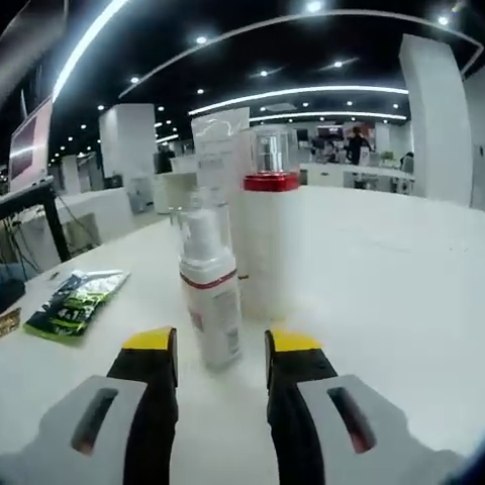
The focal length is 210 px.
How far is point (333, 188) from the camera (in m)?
0.808
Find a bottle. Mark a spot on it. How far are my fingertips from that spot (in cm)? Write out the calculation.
Where the fingertips would meet: pixel (239, 325), depth ~ 12.8 cm
Bottle: pixel (207, 262), depth ~ 10.8 cm
Forward = object depth - fingertip depth = 10.8 - 12.8 = -2.0 cm
Right of the fingertips ~ -1.8 cm
Down from the fingertips ~ -4.3 cm
Straight-line distance = sqrt(forward**2 + right**2 + down**2) = sqrt((-2.0)**2 + (-1.8)**2 + (-4.3)**2) = 5.1 cm
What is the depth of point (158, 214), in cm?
359.1
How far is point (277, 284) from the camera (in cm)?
17.1
